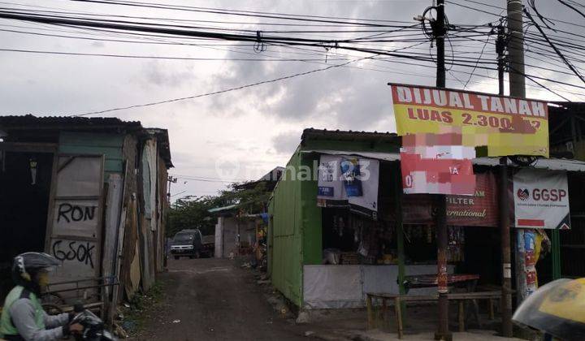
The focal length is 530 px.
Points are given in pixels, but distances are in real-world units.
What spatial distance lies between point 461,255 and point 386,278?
1.96 m

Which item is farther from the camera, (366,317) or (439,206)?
(366,317)

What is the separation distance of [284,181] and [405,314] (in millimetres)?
5411

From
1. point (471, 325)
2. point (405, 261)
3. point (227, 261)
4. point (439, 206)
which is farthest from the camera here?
point (227, 261)

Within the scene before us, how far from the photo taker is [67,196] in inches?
429

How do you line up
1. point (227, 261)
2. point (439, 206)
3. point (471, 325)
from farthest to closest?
point (227, 261), point (471, 325), point (439, 206)

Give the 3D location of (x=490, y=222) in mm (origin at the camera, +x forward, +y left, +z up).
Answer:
(11172, -4193, -1094)

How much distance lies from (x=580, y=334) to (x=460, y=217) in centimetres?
878

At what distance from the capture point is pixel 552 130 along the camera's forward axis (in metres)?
17.7

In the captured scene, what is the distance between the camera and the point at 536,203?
11117 millimetres

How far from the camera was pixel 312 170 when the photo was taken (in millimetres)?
12336

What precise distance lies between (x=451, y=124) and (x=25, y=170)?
33.7 feet

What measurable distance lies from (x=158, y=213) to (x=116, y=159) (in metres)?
8.64

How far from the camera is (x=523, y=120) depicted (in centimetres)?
1013

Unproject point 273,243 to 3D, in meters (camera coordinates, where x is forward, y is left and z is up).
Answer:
(18.92, 0.69, -2.64)

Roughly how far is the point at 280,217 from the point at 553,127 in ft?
31.7

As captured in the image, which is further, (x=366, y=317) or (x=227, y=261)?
(x=227, y=261)

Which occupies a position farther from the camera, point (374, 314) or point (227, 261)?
point (227, 261)

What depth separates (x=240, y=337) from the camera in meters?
10.5

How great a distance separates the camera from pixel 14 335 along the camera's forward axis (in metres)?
4.11

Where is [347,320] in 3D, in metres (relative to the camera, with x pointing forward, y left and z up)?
(11.79, -1.23, -3.35)

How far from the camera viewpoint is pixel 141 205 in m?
14.9

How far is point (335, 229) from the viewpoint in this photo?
12.7 meters
